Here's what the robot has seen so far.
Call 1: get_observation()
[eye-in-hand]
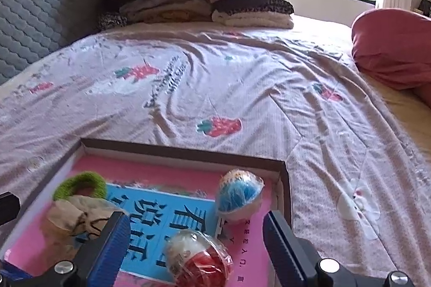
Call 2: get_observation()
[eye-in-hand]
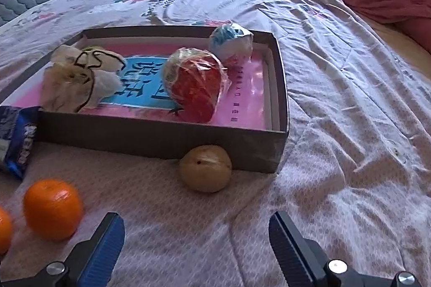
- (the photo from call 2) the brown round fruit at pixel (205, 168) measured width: 3.6 cm.
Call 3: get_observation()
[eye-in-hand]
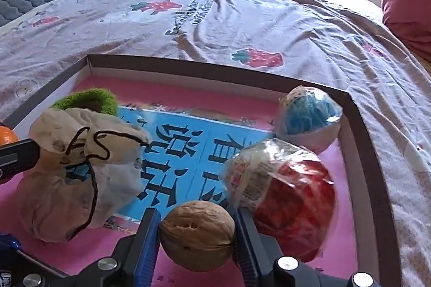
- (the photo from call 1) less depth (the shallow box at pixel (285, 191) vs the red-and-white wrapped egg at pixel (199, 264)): The red-and-white wrapped egg.
